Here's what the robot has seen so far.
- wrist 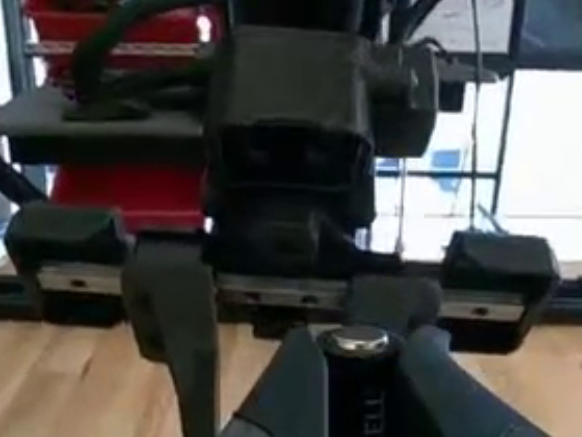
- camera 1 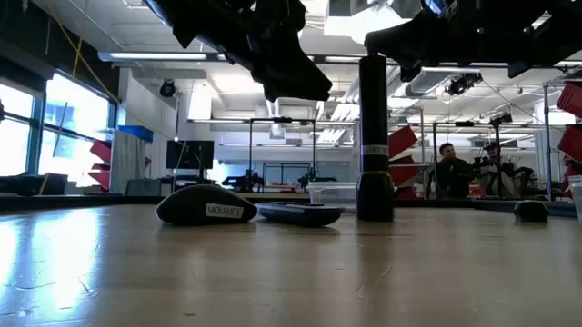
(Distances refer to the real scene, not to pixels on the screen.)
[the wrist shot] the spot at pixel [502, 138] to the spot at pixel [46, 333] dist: 3030 mm
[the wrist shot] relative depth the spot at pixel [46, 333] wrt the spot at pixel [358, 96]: 443 mm
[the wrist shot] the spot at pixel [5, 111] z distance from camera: 1031 mm
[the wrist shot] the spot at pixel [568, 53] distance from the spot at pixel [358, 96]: 3307 mm
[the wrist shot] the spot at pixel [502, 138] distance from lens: 3341 mm
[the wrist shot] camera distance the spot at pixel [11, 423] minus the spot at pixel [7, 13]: -2286 mm
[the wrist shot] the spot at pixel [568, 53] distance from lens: 3156 mm
